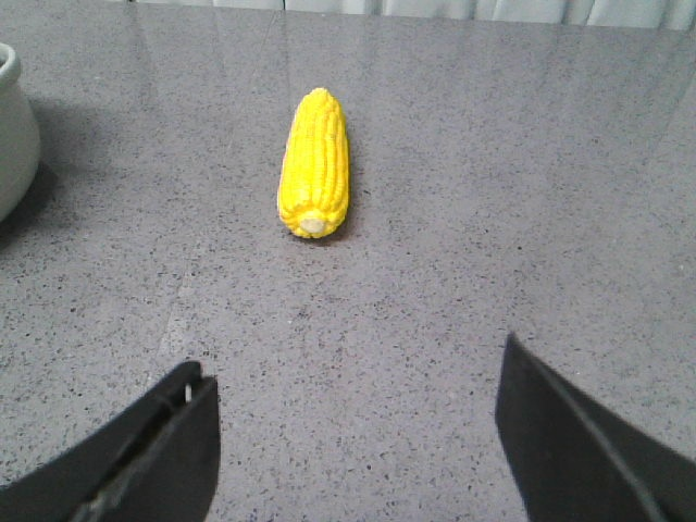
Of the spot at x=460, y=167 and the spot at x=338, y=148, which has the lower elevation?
The spot at x=460, y=167.
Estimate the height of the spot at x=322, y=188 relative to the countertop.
0.043 metres.
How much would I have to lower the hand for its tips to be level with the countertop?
0.172 metres.
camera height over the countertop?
0.277 metres.
